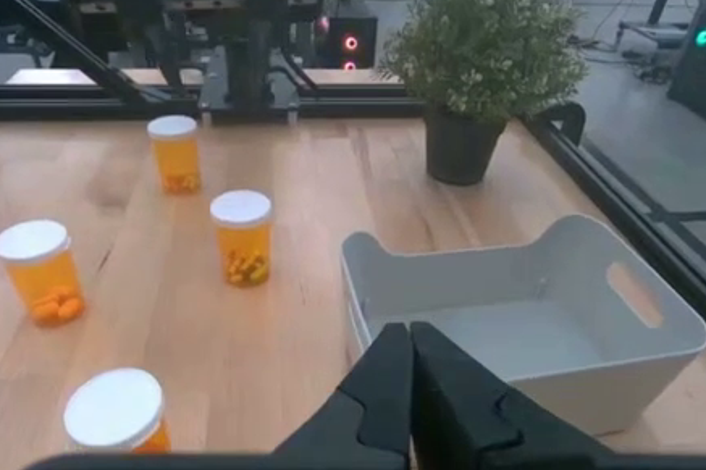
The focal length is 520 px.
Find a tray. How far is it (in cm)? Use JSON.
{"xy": [525, 304], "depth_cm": 41.7}
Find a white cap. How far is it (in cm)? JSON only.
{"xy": [113, 409], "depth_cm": 25.1}
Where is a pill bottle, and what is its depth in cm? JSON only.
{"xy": [243, 207], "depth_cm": 39.5}
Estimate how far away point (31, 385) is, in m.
0.335
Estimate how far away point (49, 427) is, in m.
0.312
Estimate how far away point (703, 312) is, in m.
0.411
